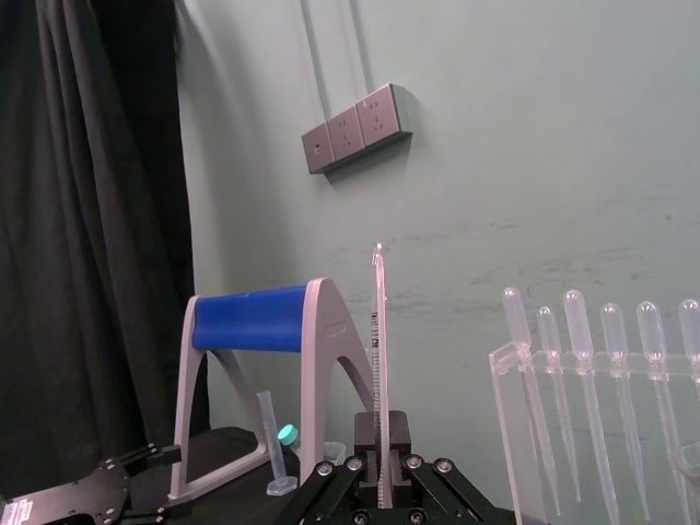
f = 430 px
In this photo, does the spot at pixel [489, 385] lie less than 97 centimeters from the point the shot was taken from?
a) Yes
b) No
a
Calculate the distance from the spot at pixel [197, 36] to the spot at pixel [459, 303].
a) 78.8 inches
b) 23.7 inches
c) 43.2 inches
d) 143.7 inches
c
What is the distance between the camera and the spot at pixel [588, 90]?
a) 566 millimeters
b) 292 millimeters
a
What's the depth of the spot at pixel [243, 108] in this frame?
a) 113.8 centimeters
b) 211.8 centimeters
a
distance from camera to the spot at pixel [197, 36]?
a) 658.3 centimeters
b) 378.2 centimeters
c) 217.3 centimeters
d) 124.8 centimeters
d
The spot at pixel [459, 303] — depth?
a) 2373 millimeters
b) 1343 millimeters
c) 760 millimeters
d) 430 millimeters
c
